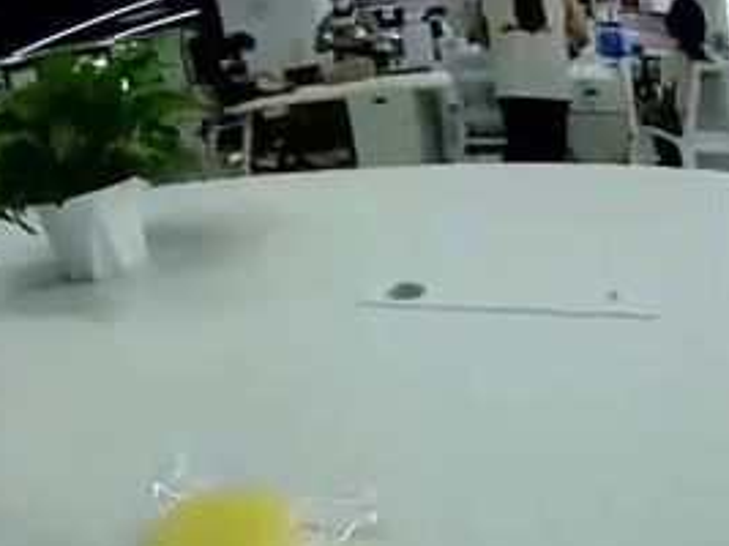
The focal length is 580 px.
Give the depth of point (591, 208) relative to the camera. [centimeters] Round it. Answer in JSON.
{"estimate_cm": 79}
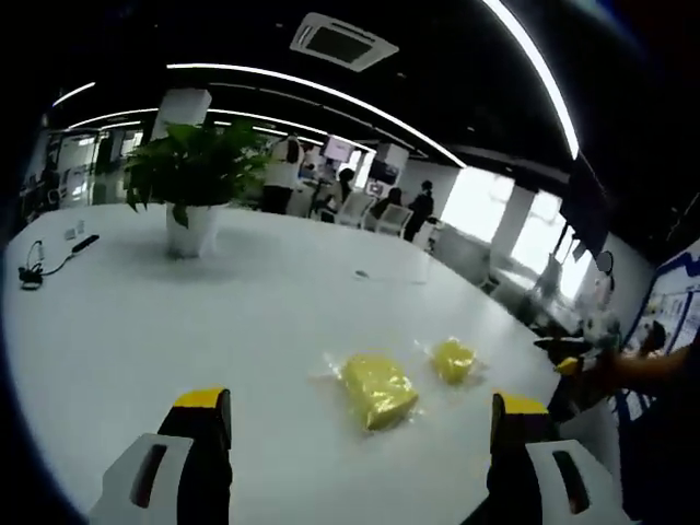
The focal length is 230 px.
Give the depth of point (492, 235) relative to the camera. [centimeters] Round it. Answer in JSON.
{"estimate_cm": 454}
